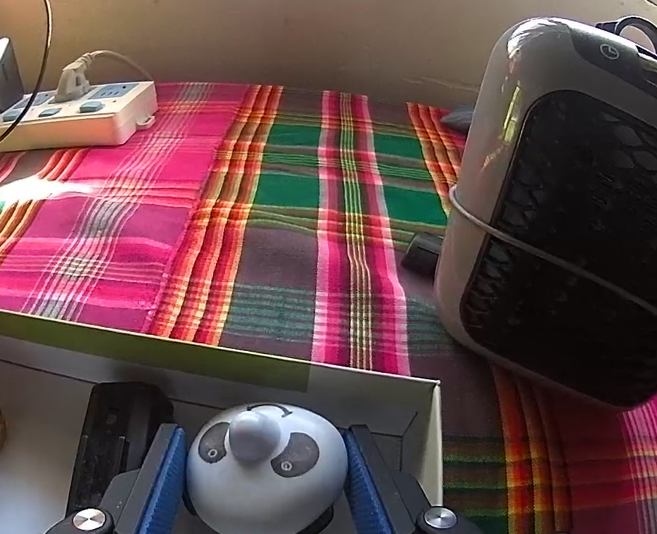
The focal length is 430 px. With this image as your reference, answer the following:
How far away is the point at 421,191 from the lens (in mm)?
268

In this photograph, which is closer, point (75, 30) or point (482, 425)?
point (482, 425)

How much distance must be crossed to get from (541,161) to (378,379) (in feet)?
0.263

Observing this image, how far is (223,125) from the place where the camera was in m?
0.312

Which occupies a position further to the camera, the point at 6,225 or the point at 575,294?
the point at 6,225

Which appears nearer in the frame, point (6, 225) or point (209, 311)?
point (209, 311)

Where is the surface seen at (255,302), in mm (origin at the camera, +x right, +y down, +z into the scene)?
(-31, 15, 182)

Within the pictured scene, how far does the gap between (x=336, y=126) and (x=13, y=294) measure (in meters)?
0.254

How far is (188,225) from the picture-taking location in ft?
0.710

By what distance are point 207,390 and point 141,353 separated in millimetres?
24

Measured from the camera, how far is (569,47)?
9.7 cm

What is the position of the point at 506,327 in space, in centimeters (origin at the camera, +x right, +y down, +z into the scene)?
(6.6, 2.0, 14.8)

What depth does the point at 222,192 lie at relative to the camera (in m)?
0.243

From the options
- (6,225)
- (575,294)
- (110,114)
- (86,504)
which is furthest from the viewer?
(110,114)

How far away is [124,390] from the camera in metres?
0.119

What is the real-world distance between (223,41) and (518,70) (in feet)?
1.283

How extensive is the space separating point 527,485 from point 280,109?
1.036 ft

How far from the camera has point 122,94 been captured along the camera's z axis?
11.63 inches

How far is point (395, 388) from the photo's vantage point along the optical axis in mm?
121

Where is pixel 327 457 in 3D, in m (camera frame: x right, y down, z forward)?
(0.001, 0.047, 0.100)

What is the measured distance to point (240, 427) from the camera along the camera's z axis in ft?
0.315

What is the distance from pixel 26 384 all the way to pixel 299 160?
20.9 cm

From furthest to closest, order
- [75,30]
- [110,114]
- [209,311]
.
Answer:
1. [75,30]
2. [110,114]
3. [209,311]
